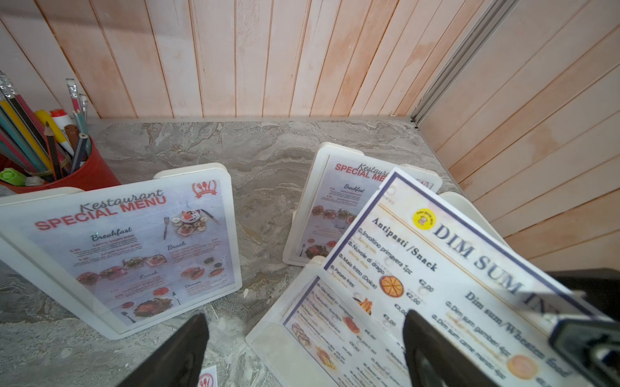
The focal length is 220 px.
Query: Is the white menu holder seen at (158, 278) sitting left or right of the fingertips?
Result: Left.
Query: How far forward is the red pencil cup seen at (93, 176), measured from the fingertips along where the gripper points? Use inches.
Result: 7.9 inches.
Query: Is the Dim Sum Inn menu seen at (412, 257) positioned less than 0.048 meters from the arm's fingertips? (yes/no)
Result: No.
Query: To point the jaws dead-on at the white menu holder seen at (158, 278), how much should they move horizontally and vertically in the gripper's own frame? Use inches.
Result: Left 6.4 inches; down 3.7 inches.
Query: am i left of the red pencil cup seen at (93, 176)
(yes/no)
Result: No.
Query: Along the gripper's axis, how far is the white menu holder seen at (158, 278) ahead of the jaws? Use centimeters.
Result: 11.4 centimeters.
